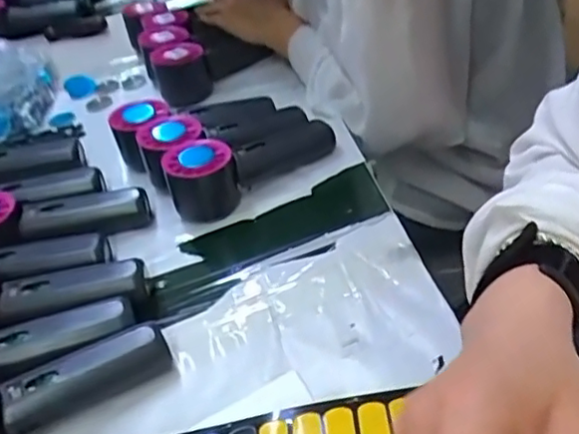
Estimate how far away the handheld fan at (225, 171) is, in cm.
56.5
